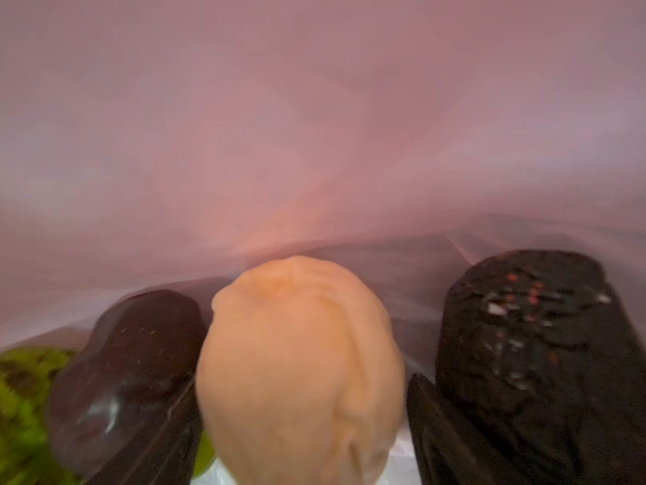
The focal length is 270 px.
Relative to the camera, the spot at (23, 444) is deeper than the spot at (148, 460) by 2.7 cm.
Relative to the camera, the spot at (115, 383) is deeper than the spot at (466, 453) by 2.2 cm.
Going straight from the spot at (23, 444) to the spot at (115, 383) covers 4.1 cm.
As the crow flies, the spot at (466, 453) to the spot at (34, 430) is 14.1 cm.
